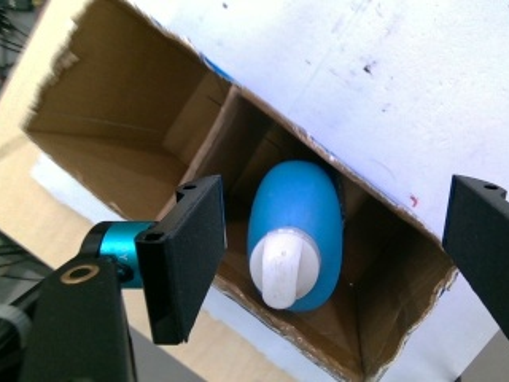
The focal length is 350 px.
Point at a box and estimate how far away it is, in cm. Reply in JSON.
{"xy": [142, 123], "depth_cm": 30.3}
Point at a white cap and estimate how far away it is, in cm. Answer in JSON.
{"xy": [285, 253], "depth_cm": 15.1}
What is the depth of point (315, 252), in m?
0.160
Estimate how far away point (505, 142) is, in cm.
32.5
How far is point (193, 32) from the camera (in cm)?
34.8
